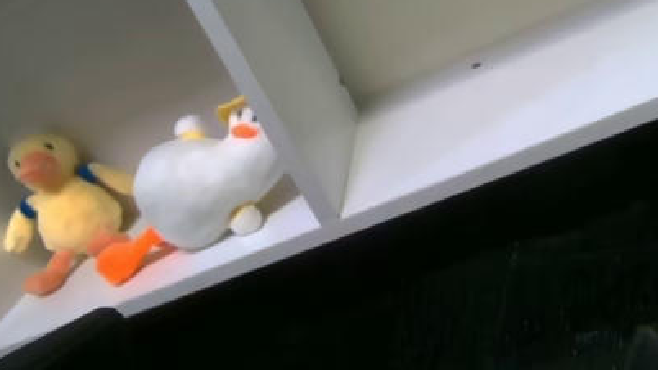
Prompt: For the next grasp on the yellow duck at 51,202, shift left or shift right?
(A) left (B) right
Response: A

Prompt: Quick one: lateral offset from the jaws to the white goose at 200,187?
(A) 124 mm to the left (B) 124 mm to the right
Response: A

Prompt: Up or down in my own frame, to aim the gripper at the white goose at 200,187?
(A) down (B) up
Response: A

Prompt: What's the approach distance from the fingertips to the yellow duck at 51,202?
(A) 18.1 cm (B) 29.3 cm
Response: B

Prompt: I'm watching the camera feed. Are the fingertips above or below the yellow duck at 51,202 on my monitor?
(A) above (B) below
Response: B

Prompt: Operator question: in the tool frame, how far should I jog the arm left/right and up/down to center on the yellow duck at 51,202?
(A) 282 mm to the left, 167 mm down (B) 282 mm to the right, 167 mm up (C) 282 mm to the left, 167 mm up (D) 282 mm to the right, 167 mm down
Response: A

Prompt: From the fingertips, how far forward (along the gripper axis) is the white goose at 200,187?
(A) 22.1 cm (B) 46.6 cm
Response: A

